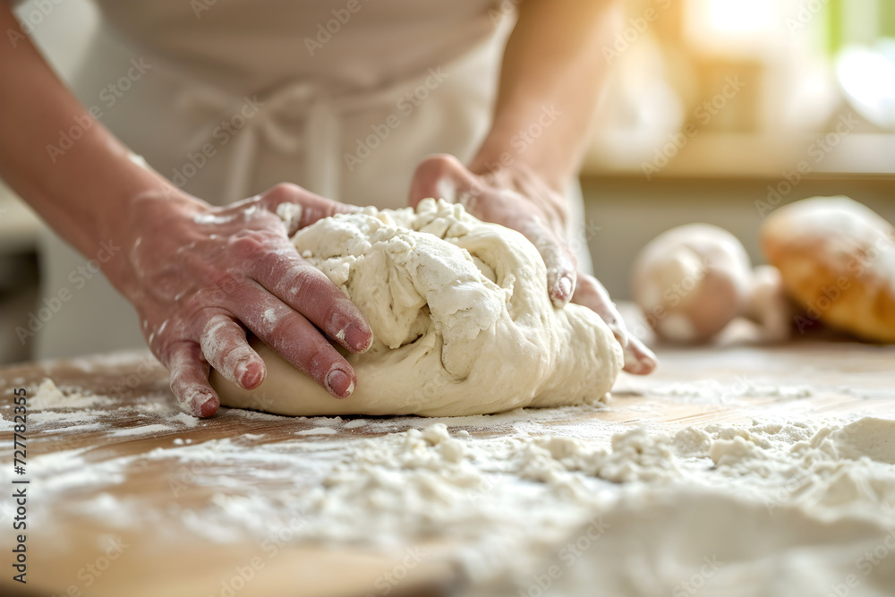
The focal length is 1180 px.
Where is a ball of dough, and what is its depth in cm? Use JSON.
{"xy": [440, 320], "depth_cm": 73.7}
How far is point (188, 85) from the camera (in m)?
1.015
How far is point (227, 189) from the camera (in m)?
1.032
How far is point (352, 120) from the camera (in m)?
1.041
